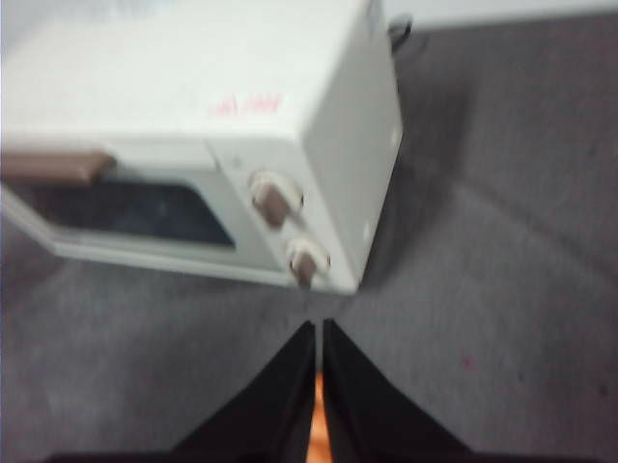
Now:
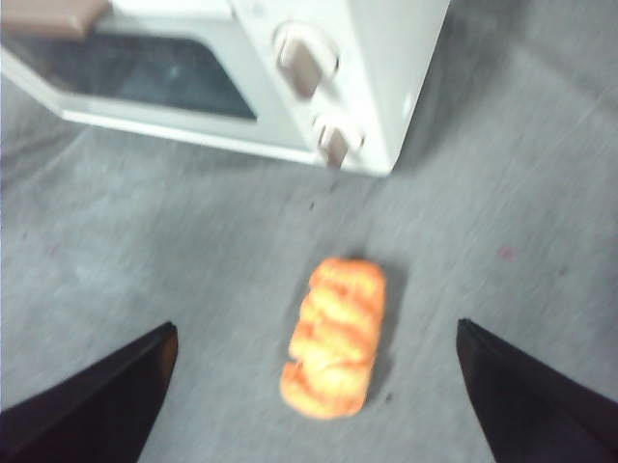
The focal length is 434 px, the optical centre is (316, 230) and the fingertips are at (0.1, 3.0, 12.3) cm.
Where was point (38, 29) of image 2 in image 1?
[49, 180]
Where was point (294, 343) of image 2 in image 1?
out of view
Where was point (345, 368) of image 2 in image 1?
out of view
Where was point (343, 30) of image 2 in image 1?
[305, 175]
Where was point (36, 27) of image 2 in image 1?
[48, 179]
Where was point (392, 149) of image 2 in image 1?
[356, 268]
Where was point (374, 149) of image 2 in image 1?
[338, 269]
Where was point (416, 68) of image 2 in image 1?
[372, 205]
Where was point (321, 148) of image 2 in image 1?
[292, 268]
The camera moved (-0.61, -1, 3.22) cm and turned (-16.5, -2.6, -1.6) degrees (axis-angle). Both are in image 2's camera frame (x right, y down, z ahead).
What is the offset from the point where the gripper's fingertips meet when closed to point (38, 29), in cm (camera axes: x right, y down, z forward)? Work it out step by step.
Same point in image 1: (49, 180)
Lens distortion: small, but the parallax is too slight for a reliable depth
Depth by eye: about 25.3 cm
Right of the camera = (x - centre x) * depth / focal length = (38 - 316) * 25.3 / 434 = -16.2 cm
Down from the camera = (y - centre y) * depth / focal length = (29 - 230) * 25.3 / 434 = -11.7 cm
From the fingertips = (right, down, depth) - fingertips = (-16.2, -11.7, 25.3) - (0.1, 3.0, 12.3) = (-16.3, -14.7, 13.0) cm
Between the fingers? no
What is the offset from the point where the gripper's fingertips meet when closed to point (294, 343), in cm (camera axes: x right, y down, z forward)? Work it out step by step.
Same point in image 1: out of view, so can't triangulate
Depth by eye: about 30.7 cm
Right of the camera = (x - centre x) * depth / focal length = (294 - 316) * 30.7 / 434 = -1.6 cm
Down from the camera = (y - centre y) * depth / focal length = (343 - 230) * 30.7 / 434 = 8.0 cm
From the fingertips = (right, down, depth) - fingertips = (-1.6, 8.0, 30.7) - (0.1, 3.0, 12.3) = (-1.7, 5.0, 18.4) cm
Between the fingers? no
